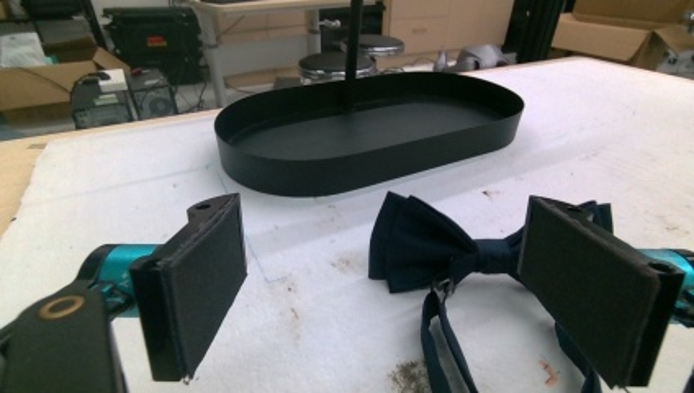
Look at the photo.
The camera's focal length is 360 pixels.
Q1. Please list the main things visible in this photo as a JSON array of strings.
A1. ["dark blue bow tie", "black oval tray with an upright post", "white-topped table", "two gripper fingers with black pads", "cardboard boxes", "round stools"]

Q2. How far is the surface at column 622, row 123 to the surface at column 256, row 136? Round it.
A2. about 39 cm

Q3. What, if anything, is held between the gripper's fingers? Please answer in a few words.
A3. Nothing; the gripper is open.

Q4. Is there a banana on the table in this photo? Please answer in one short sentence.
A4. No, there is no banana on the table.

